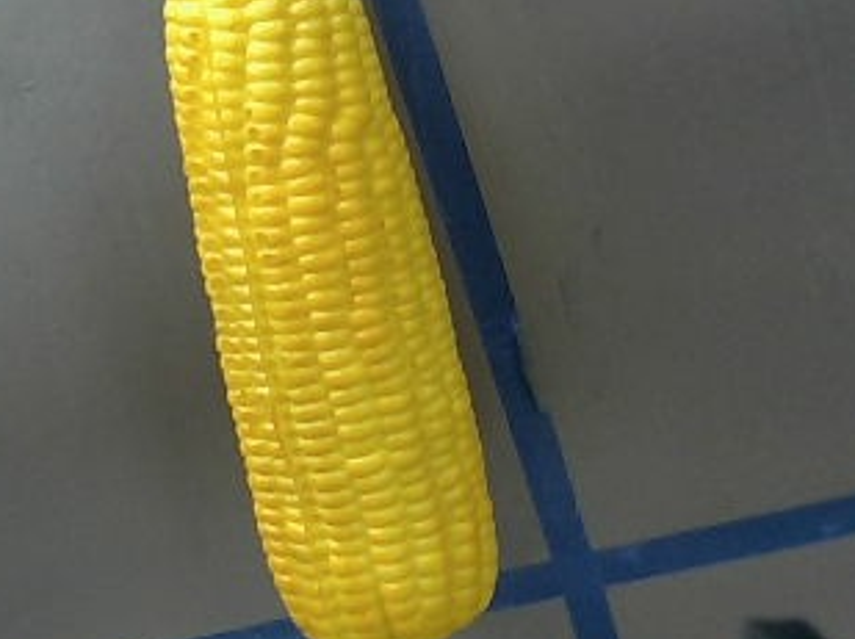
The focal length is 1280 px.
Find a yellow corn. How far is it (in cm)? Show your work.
Pixel: (336, 349)
Edges: (197, 245), (418, 195)
Apparent size = sqrt((418 - 197)**2 + (245 - 195)**2) = 227 px
Actual size ~ 4.7 cm
Distance from the camera = focal length * actual size / apparent size = 1280 * 4.7 / 227 = 26.5 cm
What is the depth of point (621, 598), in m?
0.306
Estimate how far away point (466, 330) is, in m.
0.297
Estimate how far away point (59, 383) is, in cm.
31.6
